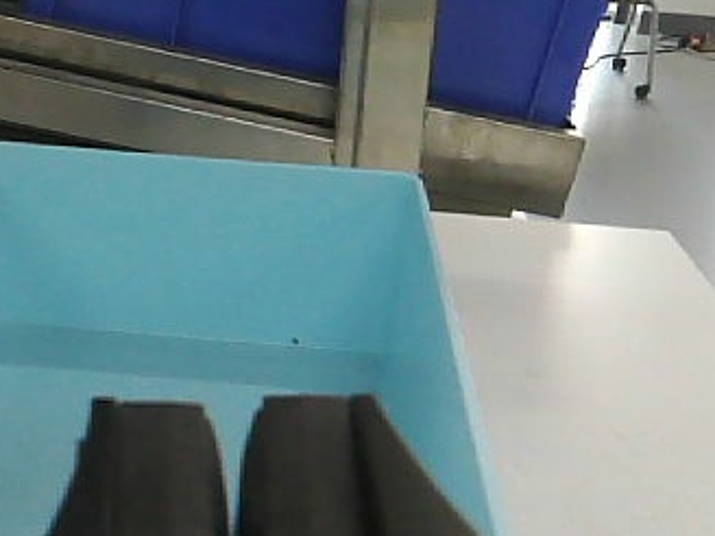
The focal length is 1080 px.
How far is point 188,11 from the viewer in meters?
0.784

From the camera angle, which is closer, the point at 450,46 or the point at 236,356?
the point at 236,356

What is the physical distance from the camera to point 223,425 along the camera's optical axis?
1.668ft

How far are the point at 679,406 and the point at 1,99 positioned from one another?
0.509 metres

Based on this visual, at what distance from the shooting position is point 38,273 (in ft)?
1.813

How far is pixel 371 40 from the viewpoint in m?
0.720

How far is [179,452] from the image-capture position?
0.327ft

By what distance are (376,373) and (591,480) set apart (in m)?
0.115

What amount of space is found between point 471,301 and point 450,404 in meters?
0.276

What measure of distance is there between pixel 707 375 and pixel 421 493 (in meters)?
0.544

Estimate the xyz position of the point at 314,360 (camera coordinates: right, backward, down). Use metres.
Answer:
(-0.023, -0.568, 0.048)

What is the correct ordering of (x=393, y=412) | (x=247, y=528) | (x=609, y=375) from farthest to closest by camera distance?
(x=609, y=375) → (x=393, y=412) → (x=247, y=528)

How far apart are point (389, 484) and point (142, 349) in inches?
18.76

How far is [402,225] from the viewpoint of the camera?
549 millimetres

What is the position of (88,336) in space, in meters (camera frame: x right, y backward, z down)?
(-0.142, -0.562, 0.037)

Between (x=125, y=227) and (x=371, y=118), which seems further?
(x=371, y=118)

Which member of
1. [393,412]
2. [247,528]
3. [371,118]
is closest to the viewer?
[247,528]

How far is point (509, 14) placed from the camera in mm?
782

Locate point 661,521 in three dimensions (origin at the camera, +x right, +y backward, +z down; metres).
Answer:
(0.129, -0.493, 0.108)

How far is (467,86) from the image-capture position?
80.1 cm

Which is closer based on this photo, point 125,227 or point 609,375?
point 125,227

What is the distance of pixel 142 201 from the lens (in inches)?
21.22

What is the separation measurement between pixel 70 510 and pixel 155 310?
48.0 cm
